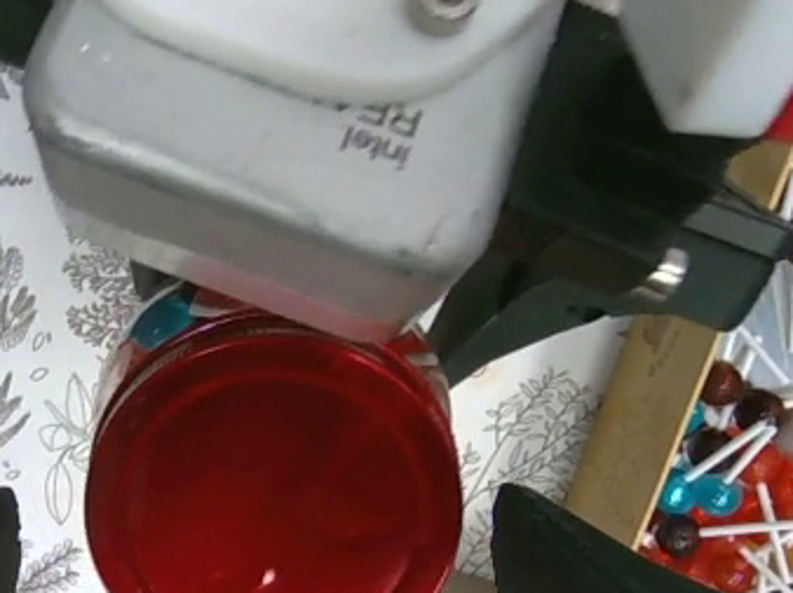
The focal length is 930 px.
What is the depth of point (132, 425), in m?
0.15
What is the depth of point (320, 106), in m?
0.07
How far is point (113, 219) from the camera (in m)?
0.09
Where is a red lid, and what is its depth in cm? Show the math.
Location: (275, 484)
Edges: (87, 502), (461, 502)
Size in the image = 461 - 87 = 374 px
Actual size: about 6.1 cm
Distance = focal length * actual size / size in the image = 930 * 6.1 / 374 = 15.2 cm
